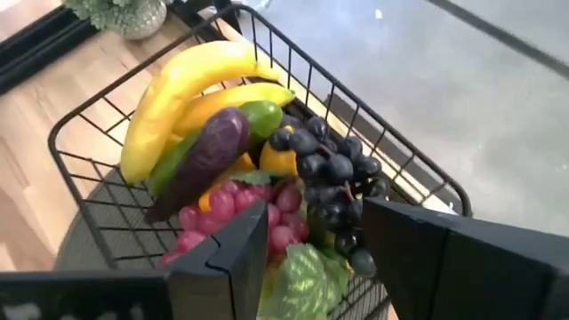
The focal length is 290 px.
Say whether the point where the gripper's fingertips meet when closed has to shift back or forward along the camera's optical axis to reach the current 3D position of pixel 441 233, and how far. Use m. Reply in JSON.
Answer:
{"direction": "back", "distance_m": 0.045}

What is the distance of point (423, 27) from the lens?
1.489 m

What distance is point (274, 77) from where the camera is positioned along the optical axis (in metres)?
0.303

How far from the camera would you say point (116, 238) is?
0.339 meters

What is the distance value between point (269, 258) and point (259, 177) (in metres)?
0.059

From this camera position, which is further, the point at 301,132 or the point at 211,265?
the point at 301,132

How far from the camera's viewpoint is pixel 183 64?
0.257m

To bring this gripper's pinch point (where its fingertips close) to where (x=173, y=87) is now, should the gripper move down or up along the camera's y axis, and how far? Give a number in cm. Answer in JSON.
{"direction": "up", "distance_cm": 8.3}

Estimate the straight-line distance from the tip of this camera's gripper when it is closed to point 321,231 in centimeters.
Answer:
9.6

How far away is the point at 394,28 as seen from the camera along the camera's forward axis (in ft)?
4.921

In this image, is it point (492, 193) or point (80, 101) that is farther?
point (492, 193)

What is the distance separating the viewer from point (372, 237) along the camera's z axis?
94 mm

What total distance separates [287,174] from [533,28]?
6.027 feet

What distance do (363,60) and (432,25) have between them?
1.404ft

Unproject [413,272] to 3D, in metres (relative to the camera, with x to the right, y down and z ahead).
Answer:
(0.030, 0.027, 0.070)

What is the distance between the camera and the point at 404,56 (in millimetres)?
1429

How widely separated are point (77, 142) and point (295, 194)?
0.346 m

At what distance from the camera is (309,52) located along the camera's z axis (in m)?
1.488

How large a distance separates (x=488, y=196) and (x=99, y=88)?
51.75 inches

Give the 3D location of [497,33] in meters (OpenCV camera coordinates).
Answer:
(1.039, -0.641, 1.437)

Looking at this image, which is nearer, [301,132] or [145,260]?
[301,132]

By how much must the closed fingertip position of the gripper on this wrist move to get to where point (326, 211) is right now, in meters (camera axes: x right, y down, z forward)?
(0.013, 0.014, 0.079)

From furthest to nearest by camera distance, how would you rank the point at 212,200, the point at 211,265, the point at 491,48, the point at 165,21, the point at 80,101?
the point at 491,48
the point at 165,21
the point at 80,101
the point at 212,200
the point at 211,265

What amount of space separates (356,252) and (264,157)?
115 millimetres

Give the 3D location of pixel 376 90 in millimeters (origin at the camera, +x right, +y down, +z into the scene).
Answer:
(407, -334, 1367)

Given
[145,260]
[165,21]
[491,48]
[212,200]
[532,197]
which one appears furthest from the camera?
[491,48]

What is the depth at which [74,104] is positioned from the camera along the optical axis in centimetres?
41.8
